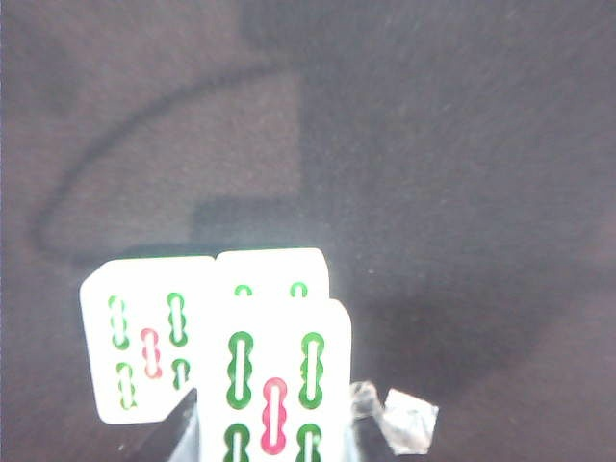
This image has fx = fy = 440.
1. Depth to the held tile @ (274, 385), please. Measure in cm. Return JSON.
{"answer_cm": 9.1}
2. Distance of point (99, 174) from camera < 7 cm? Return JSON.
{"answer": false}
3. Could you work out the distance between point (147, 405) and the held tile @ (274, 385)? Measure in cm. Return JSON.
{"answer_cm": 5.6}
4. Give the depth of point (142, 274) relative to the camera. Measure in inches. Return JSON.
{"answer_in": 4.8}
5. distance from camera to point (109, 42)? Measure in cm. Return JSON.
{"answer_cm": 12.4}
